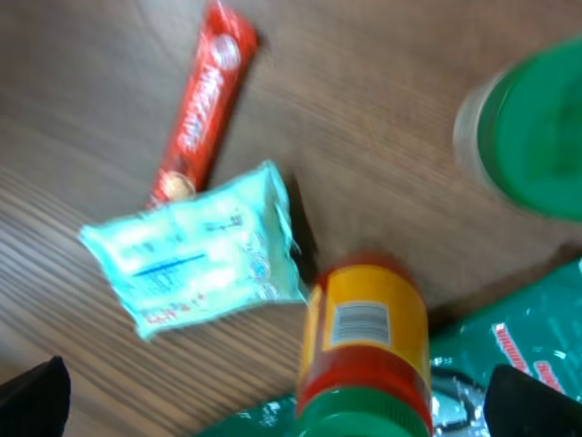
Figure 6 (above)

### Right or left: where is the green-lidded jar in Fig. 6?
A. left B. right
B

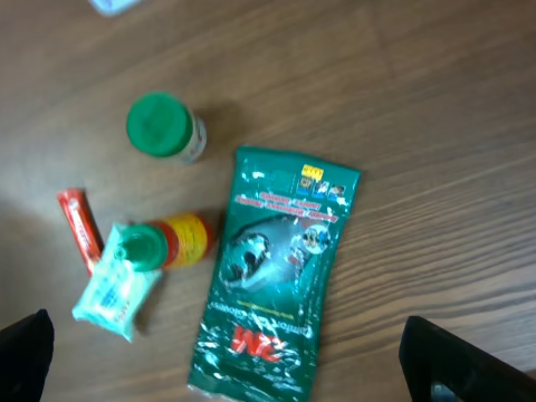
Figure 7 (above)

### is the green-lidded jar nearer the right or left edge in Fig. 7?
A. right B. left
B

